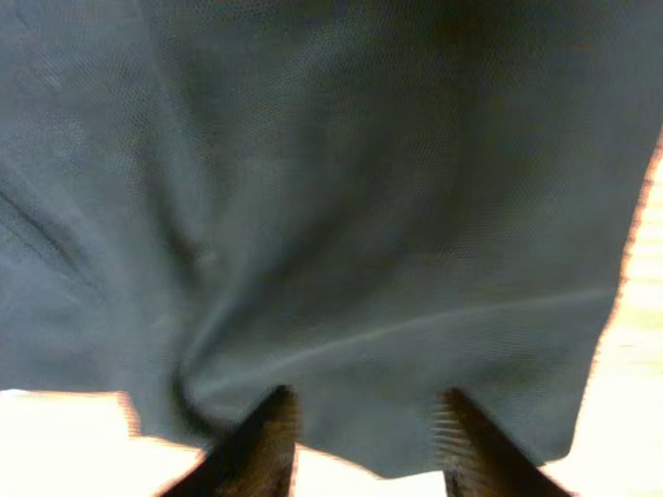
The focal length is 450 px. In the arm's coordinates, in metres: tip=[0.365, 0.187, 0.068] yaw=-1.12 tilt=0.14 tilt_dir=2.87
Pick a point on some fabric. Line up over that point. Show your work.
Fabric: pixel (270, 193)
Where the gripper would land: (386, 246)
Offset right in the image ≈ -0.038 m
Offset up in the image ≈ 0.018 m
Image right, in the arm's axes = (cos(yaw), sin(yaw)) = (cos(-1.12), sin(-1.12)) = (0.436, -0.900)
Image up, in the arm's axes = (-sin(yaw), cos(yaw)) = (0.900, 0.436)
Move = offset right * image right + offset up * image up = -0.038 * (0.436, -0.900) + 0.018 * (0.900, 0.436) = (0.000, 0.042) m
Target = tip + move = (0.365, 0.187) + (0.000, 0.042) = (0.365, 0.229) m
Length of the move = sqrt(0.000^2 + 0.042^2) = 0.042 m
Lined up before moving (within 0.02 m)? 0.042 >= 0.02, so no
